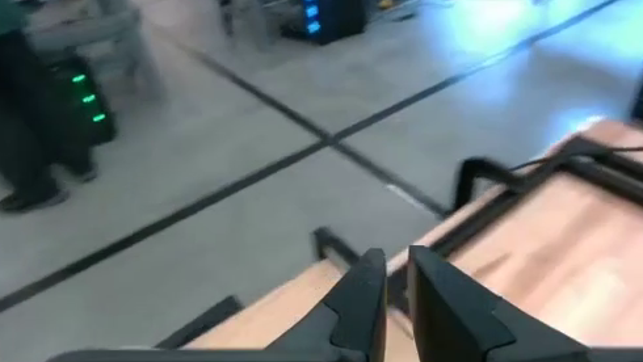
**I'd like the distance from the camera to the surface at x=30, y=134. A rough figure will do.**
201 cm

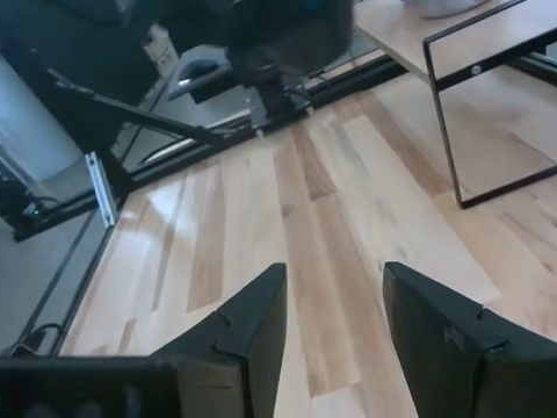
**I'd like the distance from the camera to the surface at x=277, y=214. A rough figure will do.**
52 cm

